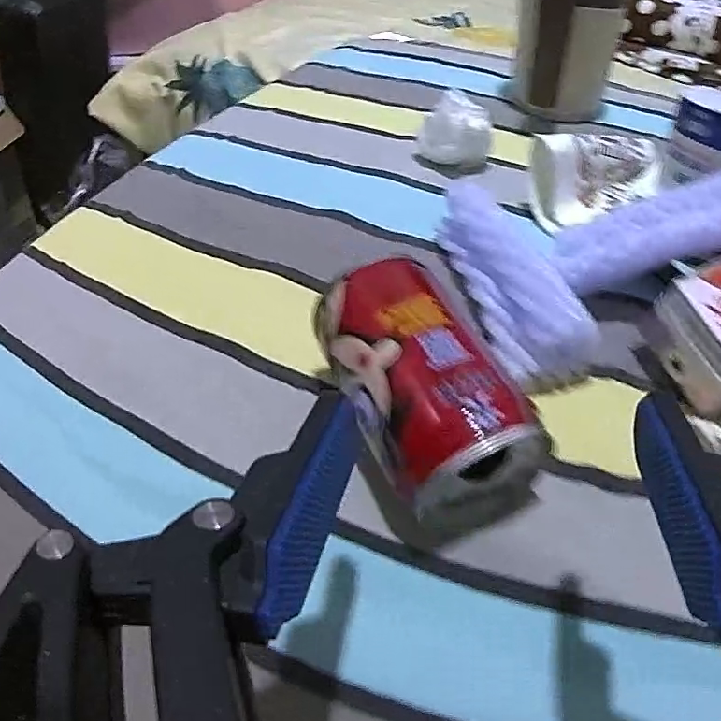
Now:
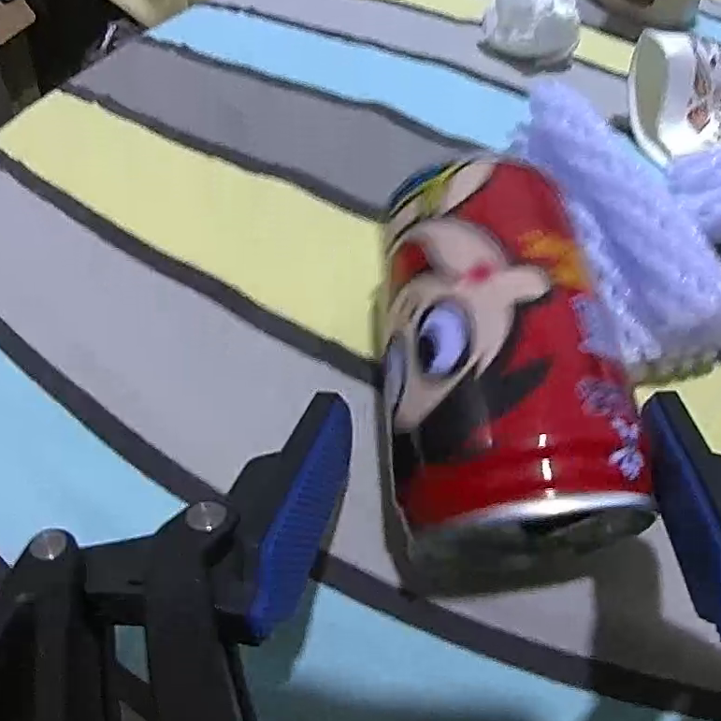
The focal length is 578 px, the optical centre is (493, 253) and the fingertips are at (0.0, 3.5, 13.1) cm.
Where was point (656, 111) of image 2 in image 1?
[550, 196]
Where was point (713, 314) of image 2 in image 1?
[574, 338]
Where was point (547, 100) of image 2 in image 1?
[458, 199]
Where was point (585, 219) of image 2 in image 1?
[487, 282]
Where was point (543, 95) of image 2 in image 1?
[455, 196]
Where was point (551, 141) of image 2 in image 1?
[463, 229]
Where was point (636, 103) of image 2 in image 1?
[535, 191]
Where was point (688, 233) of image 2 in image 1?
[556, 284]
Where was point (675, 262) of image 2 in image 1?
[546, 306]
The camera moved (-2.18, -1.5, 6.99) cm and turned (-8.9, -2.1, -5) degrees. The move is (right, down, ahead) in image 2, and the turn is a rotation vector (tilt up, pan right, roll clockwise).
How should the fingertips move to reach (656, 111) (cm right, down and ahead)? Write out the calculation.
In image 1: (550, 196)
Lens distortion: too large to triangulate
Depth ~ 23.3 cm
Right of the camera ~ 6.9 cm
Down from the camera ~ -6.0 cm
From the fingertips = (right, down, depth) - fingertips = (6.9, -6.0, 23.3) - (0.0, 3.5, 13.1) = (6.9, -9.5, 10.2) cm
Would the fingertips close on that exact spot? no
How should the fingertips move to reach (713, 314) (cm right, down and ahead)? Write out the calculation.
In image 1: (574, 338)
Lens distortion: too large to triangulate
Depth ~ 14.6 cm
Right of the camera ~ 5.9 cm
Down from the camera ~ 1.6 cm
From the fingertips = (right, down, depth) - fingertips = (5.9, 1.6, 14.6) - (0.0, 3.5, 13.1) = (5.9, -1.9, 1.5) cm
Would the fingertips close on that exact spot? no
